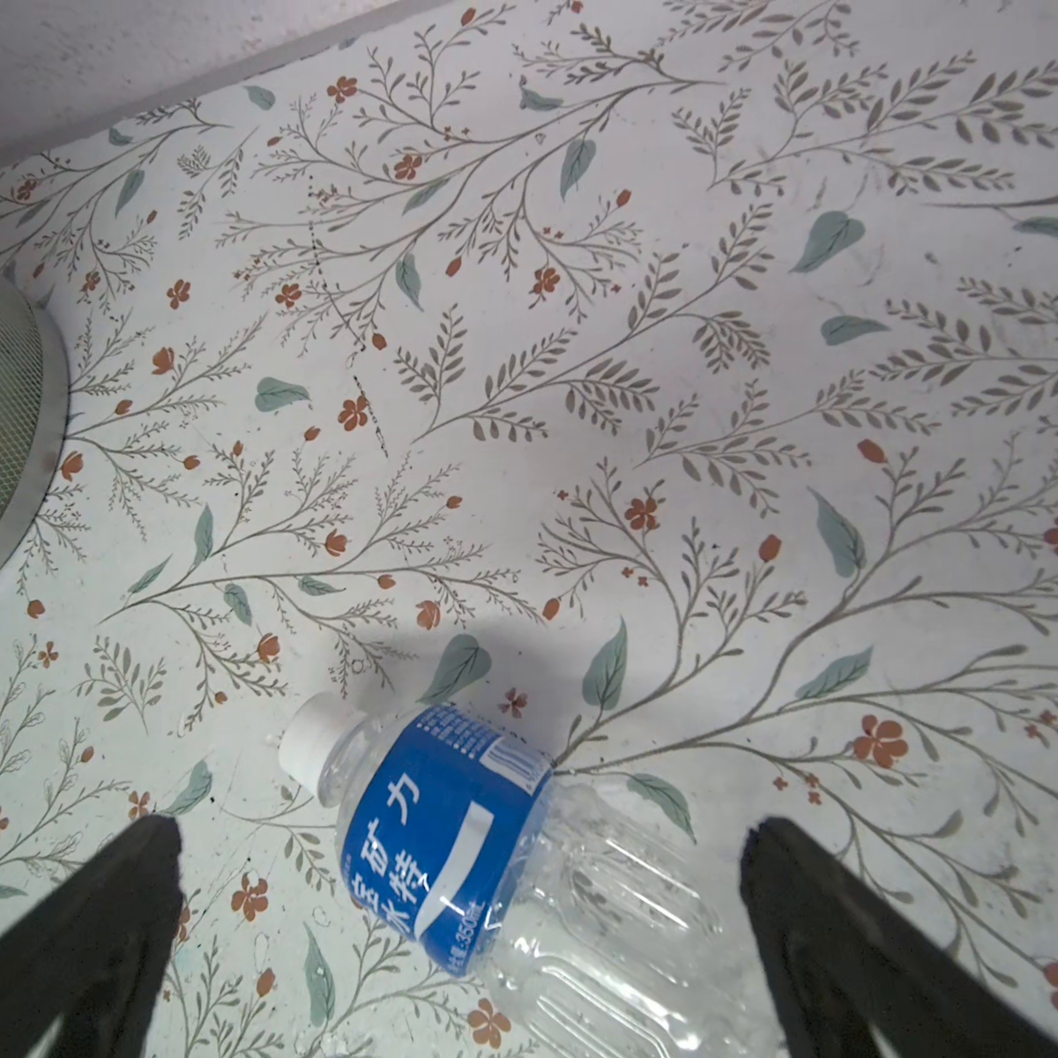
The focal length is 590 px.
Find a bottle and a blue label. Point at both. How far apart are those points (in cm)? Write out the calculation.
Bottle: at (458, 879), depth ≈ 16.7 cm
Blue label: at (458, 784), depth ≈ 17.9 cm
Difference in the image plane ≈ 2.0 cm
Depth difference = 17.9 - 16.7 = 1.2 cm
Straight-line distance = sqrt(difference in the image plane^2 + depth difference^2) = sqrt(2.0^2 + 1.2^2) = 2.3 cm
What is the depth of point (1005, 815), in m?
0.188
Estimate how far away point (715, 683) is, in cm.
21.9
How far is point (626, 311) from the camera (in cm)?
26.6
